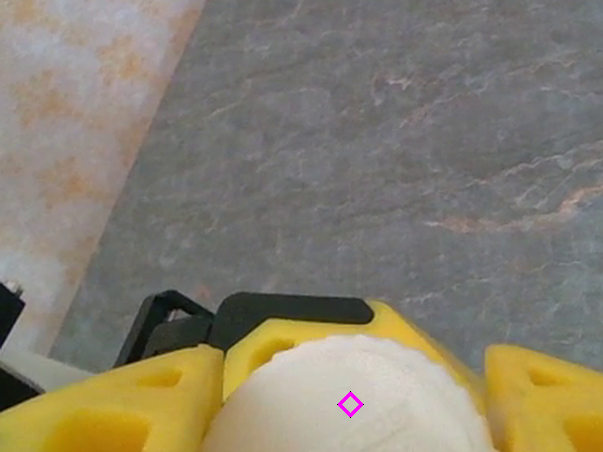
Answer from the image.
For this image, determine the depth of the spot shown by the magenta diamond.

8.2 centimetres.

